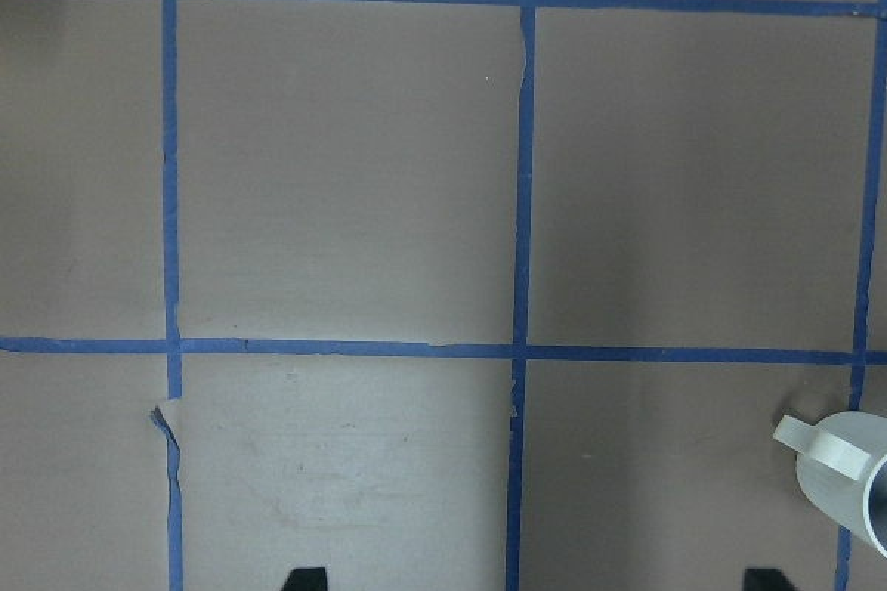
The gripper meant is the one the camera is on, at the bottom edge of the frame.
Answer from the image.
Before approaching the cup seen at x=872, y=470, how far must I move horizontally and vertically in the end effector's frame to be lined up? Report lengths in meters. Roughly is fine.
0.21 m to the right; 0.04 m down.
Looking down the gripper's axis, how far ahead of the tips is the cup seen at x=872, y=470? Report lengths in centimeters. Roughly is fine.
About 23 cm.
